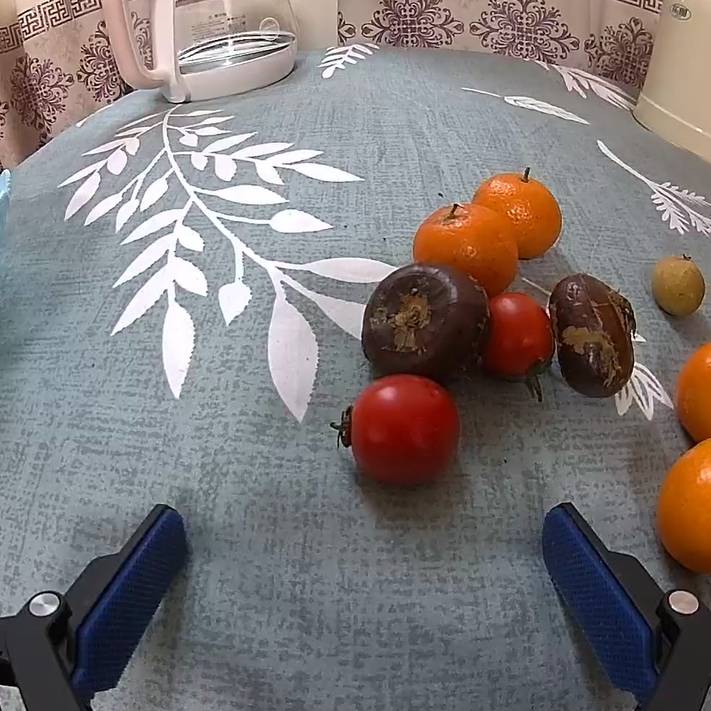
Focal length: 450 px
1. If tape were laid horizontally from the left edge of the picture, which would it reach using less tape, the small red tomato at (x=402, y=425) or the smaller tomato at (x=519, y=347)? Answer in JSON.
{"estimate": "the small red tomato"}
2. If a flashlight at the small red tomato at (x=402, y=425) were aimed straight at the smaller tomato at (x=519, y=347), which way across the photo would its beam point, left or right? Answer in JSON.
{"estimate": "right"}
